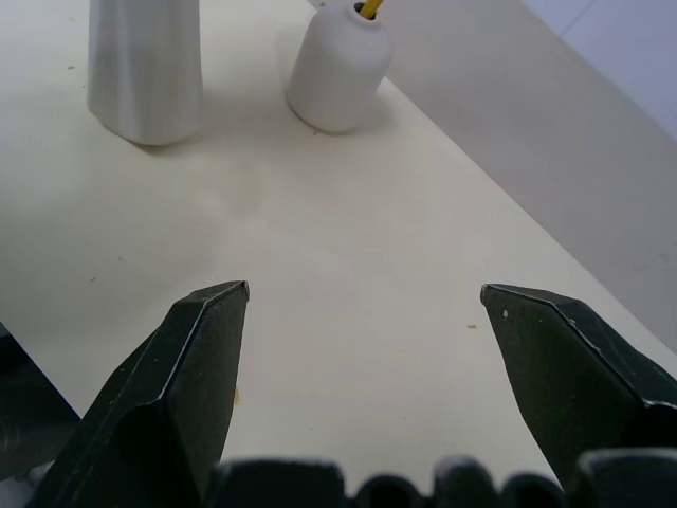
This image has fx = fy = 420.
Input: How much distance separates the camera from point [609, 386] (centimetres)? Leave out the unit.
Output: 6.2
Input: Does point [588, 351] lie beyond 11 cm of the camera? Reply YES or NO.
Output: NO
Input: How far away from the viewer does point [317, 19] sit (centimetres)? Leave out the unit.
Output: 33.3
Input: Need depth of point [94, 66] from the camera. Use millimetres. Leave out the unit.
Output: 264
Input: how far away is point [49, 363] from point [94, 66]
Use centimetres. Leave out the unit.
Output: 18.5
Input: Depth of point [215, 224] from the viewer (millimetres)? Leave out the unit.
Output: 314
